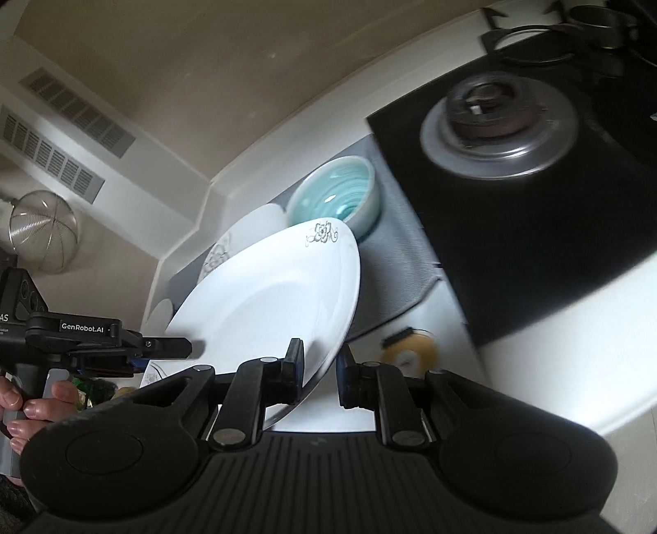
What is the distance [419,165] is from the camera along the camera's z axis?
335 millimetres

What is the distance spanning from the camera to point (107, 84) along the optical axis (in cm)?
40.2

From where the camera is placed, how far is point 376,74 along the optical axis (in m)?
0.46

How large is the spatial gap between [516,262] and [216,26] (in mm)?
560

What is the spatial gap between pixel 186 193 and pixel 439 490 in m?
0.64

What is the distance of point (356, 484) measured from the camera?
4.4cm

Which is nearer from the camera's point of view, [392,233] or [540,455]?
[540,455]

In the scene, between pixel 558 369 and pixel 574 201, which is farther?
pixel 574 201

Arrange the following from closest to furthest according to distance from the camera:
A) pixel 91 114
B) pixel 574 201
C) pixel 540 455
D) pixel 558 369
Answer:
pixel 540 455 → pixel 558 369 → pixel 574 201 → pixel 91 114

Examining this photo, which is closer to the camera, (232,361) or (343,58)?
(232,361)

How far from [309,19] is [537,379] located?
57.6 centimetres

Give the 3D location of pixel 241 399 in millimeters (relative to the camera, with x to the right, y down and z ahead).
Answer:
(-21, 31, 72)

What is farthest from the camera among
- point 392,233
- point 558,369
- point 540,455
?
point 392,233

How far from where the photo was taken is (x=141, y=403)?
0.217 ft

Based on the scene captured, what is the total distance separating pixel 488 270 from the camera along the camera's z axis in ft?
0.76

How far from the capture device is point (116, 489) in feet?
0.11

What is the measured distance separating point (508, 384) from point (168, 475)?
0.726ft

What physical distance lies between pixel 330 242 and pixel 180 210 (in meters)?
0.45

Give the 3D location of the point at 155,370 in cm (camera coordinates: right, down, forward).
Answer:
(-15.0, 8.2, 23.5)

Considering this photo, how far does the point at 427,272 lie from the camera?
0.834ft

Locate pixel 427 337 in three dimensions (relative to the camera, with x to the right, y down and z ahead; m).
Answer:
(0.086, 0.049, 0.241)

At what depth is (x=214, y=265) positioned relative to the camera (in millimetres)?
494

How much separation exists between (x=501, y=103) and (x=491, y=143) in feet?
0.17
